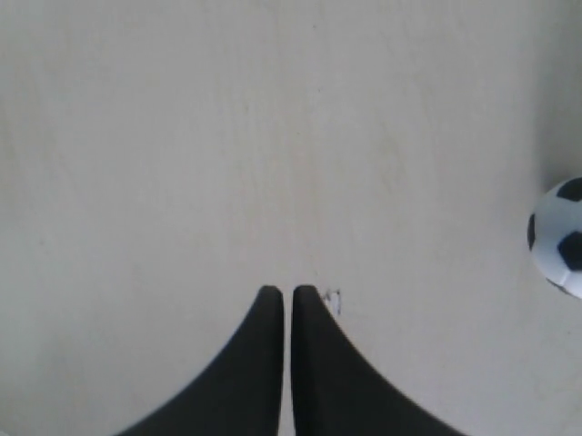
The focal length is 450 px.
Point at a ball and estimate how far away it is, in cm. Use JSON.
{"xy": [555, 227], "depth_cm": 11.8}
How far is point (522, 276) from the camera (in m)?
0.148
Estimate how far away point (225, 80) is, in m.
0.158
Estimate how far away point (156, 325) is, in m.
0.200
